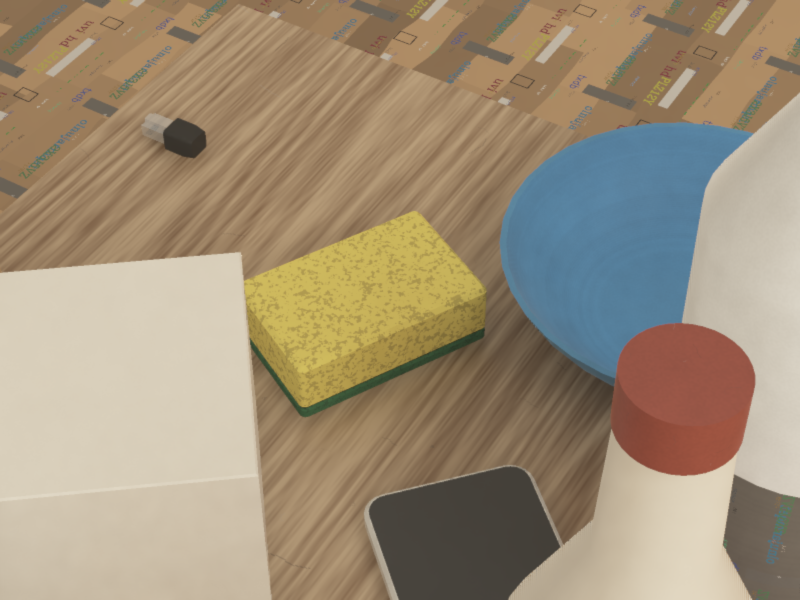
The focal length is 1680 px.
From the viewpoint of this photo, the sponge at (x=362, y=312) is 748 mm away.
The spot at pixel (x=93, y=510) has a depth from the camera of 610 mm.
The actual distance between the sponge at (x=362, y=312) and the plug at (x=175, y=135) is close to 176 mm.
